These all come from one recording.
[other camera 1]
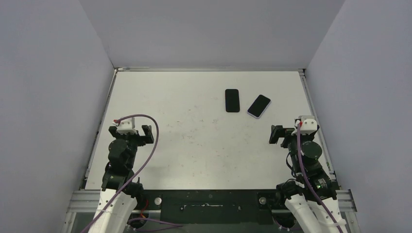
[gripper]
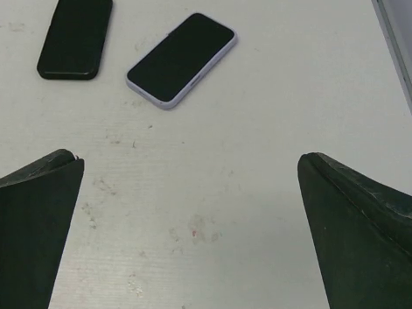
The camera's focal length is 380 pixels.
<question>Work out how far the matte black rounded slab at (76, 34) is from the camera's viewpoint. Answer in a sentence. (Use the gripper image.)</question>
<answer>The camera sees the matte black rounded slab at (76, 34) at a depth of 501 mm.</answer>
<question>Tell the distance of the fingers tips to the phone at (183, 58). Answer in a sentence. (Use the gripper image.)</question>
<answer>Measured at the fingertips, my distance to the phone at (183, 58) is 341 mm.</answer>
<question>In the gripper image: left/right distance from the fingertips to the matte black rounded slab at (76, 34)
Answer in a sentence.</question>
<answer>Measured left/right from the fingertips, the matte black rounded slab at (76, 34) sits 154 mm left.</answer>
